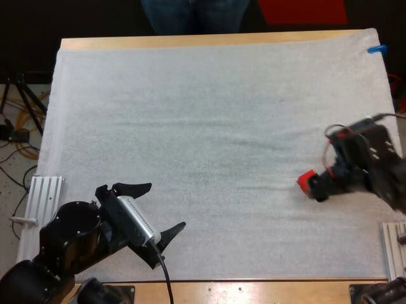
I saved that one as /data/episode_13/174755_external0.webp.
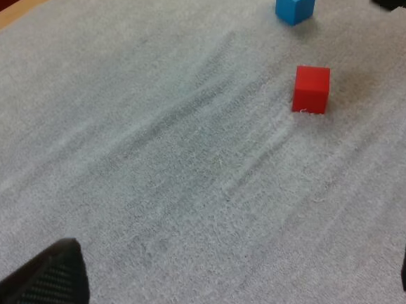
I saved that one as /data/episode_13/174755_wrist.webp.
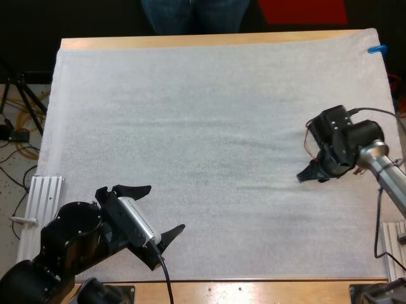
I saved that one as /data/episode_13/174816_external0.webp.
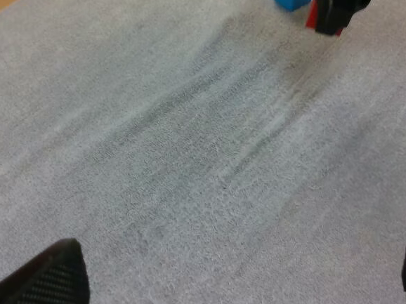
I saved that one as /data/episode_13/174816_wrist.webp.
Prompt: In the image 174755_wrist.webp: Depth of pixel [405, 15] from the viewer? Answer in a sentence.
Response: Pixel [405, 15] sits about 0.614 m away.

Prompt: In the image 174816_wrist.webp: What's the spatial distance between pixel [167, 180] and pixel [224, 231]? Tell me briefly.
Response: Looks like 0.084 m.

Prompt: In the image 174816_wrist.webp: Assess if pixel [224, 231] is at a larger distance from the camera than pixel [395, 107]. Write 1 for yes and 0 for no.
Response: 0

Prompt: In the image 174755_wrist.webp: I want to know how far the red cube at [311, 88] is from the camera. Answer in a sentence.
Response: The red cube at [311, 88] sits about 0.490 m away.

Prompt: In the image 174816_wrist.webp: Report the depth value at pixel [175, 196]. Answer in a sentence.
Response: It's 0.446 m away.

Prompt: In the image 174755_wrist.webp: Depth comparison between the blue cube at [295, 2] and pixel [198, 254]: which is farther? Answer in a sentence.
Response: The blue cube at [295, 2] is further away.

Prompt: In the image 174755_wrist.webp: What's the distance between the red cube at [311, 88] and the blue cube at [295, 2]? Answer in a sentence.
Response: My estimate is 0.164 m.

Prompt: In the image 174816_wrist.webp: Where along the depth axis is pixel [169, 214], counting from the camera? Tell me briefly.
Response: 0.434 m.

